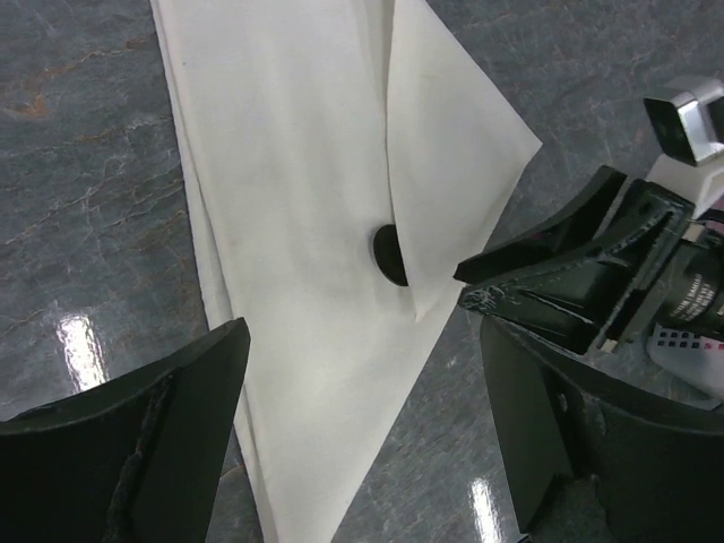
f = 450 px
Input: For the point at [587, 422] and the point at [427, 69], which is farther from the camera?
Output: the point at [427, 69]
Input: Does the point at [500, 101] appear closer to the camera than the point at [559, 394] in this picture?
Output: no
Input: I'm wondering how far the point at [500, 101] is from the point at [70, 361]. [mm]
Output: 401 mm
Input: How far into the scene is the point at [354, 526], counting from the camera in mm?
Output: 350 mm
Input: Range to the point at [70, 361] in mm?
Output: 265 mm
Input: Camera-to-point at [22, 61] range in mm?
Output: 255 mm
